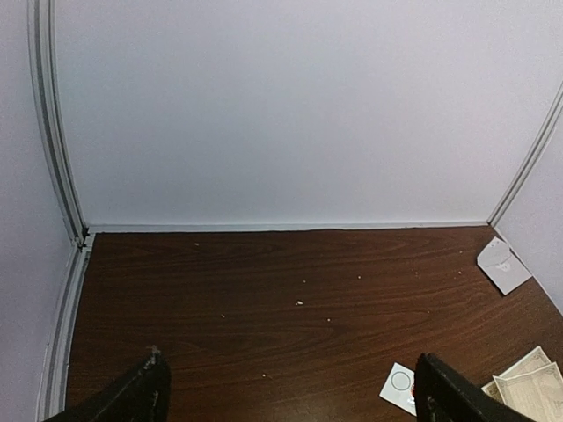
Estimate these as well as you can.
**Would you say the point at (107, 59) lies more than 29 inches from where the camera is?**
No.

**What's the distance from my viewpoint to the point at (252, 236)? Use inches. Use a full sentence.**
In this image, the depth of the point at (252, 236) is roughly 22.5 inches.

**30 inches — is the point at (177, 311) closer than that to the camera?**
Yes.

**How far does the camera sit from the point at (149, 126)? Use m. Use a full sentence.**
The camera sees the point at (149, 126) at a depth of 0.426 metres.

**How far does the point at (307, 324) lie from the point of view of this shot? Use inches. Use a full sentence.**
Looking through the camera, the point at (307, 324) is about 17.5 inches away.

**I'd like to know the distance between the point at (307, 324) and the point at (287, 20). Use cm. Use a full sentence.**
The distance of the point at (307, 324) from the point at (287, 20) is about 46.9 centimetres.

